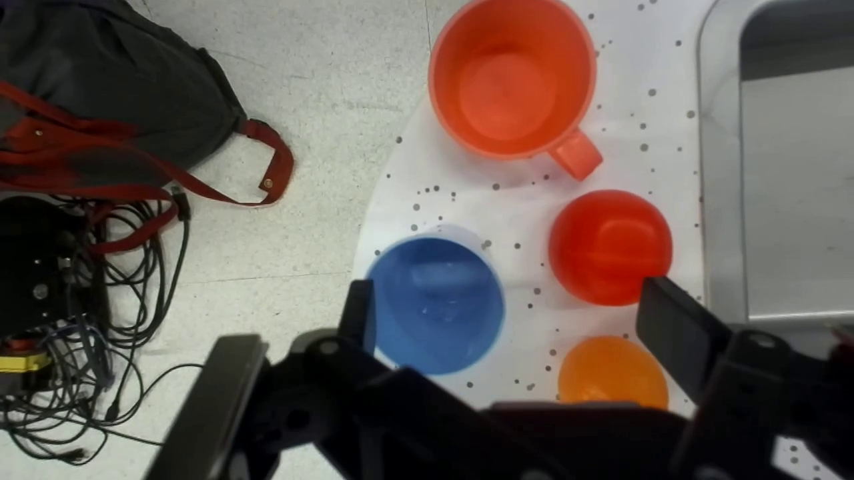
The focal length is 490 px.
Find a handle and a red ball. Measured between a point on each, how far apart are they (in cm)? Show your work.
Handle: pixel (576, 155), depth: about 17.9 cm
Red ball: pixel (612, 241), depth: about 17.8 cm
Gap in the image plane: about 3.4 cm
Depth gap = 17.9 - 17.8 = 0.1 cm
Straight-line distance = sqrt(gap in the image plane^2 + depth gap^2) = sqrt(3.4^2 + 0.1^2) = 3.4 cm
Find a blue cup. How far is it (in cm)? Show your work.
Position in the image: (437, 285)
Edge pixels: (428, 232), (447, 373)
Span in the image = sqrt((447 - 428)^2 + (373 - 232)^2) = 142 px
Actual span: about 6.3 cm
Depth = focal length * actual span / span in the image = 490 * 6.3 / 142 = 21.7 cm
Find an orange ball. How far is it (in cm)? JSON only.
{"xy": [609, 369], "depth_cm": 19.2}
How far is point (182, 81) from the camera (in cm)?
66.4
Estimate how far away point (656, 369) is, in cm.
19.4
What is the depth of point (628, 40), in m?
0.199
